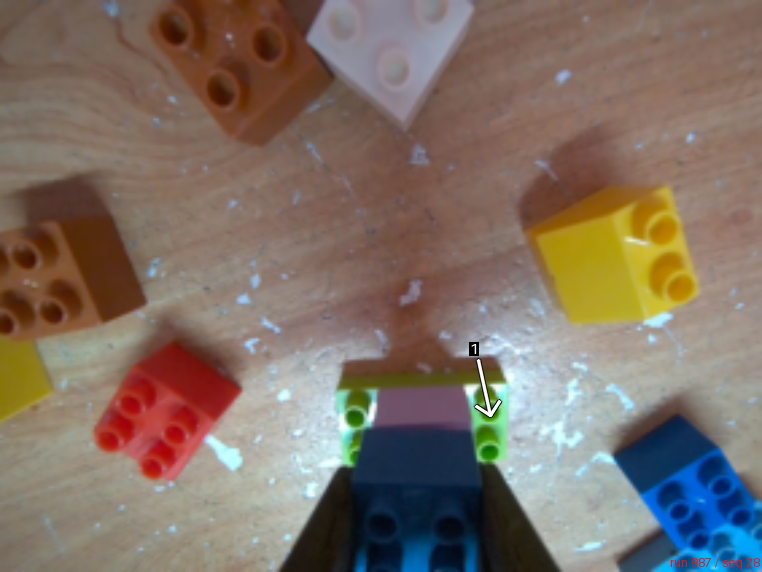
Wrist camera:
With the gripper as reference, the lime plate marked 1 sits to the right.
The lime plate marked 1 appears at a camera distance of 12.1 cm.
